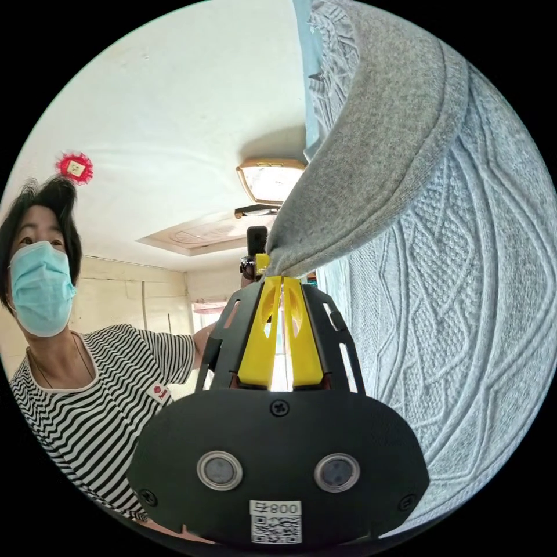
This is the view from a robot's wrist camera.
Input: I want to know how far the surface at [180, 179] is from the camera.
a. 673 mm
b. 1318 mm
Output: a
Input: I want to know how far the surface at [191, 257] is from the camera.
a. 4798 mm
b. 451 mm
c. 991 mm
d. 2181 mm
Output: d
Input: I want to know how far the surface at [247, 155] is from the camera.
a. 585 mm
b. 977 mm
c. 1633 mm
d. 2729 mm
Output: a
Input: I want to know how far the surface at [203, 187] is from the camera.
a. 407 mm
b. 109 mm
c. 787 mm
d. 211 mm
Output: c
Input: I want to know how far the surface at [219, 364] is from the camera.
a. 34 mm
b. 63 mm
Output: b
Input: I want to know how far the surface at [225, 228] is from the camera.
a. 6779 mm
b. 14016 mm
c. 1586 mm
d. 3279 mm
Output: c
